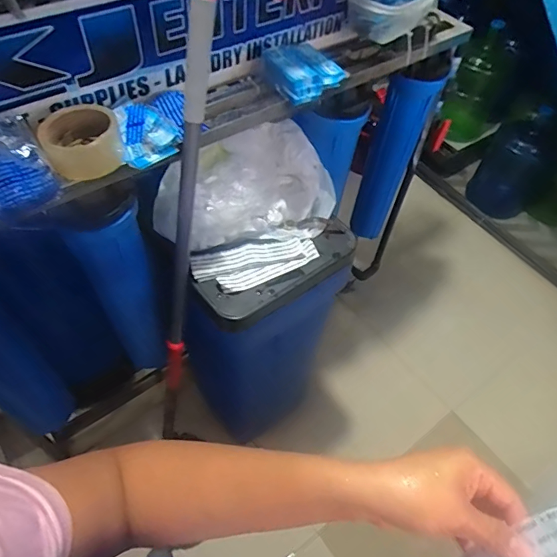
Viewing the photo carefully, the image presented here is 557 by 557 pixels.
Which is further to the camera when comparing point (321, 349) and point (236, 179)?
point (321, 349)

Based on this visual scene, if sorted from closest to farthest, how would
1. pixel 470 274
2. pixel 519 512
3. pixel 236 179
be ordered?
1. pixel 519 512
2. pixel 236 179
3. pixel 470 274

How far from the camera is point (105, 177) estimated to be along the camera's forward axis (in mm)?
596

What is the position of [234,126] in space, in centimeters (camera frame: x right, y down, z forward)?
(-6.7, -23.1, 67.9)

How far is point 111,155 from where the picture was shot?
0.581 meters

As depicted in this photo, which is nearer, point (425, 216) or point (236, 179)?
point (236, 179)

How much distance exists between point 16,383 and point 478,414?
1.557 metres

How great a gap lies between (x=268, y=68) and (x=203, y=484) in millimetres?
627

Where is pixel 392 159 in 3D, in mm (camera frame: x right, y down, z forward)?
(271, -282, 1062)

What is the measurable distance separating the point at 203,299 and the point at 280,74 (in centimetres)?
38.6

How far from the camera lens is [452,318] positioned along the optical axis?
1.755 m

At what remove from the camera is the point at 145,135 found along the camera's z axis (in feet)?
1.959

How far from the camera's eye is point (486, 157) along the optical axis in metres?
1.871

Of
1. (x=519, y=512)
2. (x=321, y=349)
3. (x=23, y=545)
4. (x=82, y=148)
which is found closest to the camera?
(x=23, y=545)

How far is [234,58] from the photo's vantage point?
0.733 meters

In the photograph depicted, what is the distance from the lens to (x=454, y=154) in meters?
2.040

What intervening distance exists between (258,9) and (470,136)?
1.605 m

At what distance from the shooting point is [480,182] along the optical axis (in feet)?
6.382

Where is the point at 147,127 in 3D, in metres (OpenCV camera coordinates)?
(-0.179, -0.206, 0.612)

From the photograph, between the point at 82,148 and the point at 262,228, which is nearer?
the point at 82,148

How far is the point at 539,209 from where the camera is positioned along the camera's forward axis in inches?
76.26

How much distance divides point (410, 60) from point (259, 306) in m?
0.539

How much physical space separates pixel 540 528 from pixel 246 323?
0.543m
